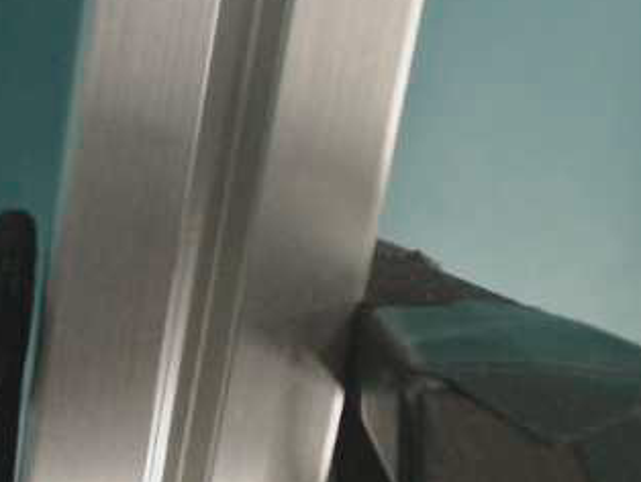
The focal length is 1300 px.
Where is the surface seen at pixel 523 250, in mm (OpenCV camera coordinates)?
(37, 2, 242)

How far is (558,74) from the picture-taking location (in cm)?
23.3

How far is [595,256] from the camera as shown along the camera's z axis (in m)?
0.244

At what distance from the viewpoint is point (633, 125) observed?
238 mm

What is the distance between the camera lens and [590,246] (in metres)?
0.244

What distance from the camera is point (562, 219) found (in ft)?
0.792

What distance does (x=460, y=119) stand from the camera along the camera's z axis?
23.4 cm

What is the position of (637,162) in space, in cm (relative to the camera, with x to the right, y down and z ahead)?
(5.7, -1.4, 24.0)

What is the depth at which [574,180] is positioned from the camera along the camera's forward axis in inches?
9.43

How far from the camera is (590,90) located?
0.770ft

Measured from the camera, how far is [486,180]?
0.780ft
